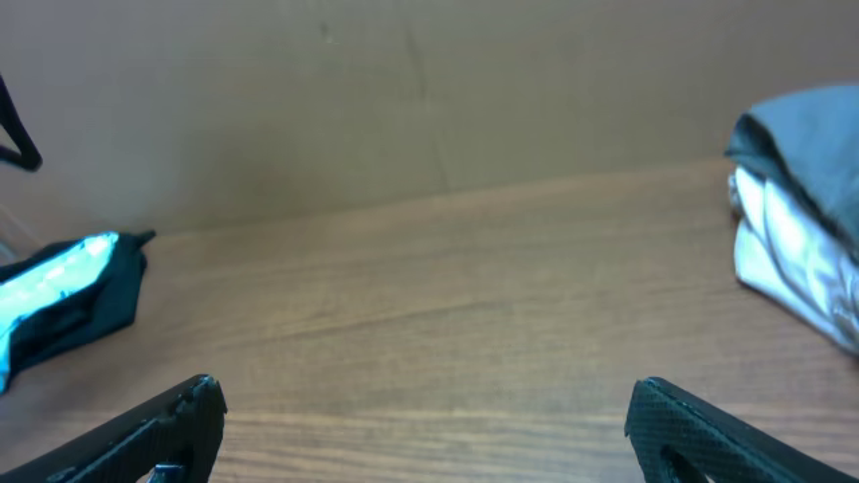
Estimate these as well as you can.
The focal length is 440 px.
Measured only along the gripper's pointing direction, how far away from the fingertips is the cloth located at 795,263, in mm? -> 192
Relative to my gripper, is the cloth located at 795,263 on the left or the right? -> right
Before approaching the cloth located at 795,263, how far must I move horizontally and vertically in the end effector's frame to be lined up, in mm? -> right: 252; down: 66
